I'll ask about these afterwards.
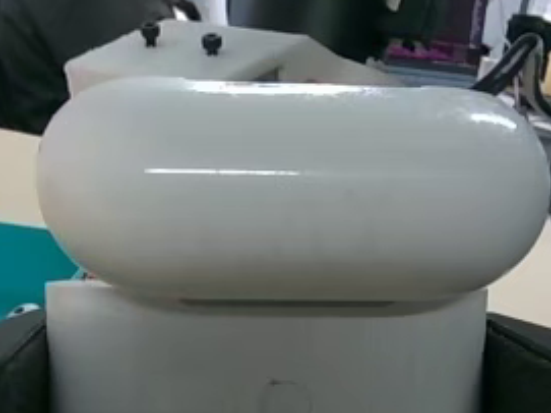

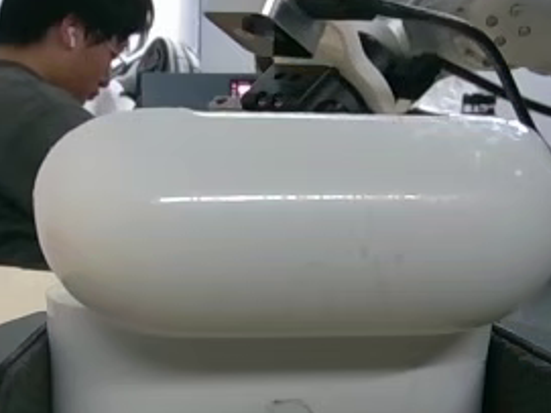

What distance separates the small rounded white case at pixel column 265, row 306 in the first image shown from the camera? I'd say 3.3in.
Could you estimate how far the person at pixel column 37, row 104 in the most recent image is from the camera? Around 39.1in.
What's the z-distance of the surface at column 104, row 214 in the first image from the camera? 3.0in, roughly.
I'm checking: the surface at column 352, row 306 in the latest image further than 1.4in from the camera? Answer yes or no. Yes.
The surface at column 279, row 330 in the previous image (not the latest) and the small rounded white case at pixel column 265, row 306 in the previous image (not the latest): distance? That's roughly 0.1in.
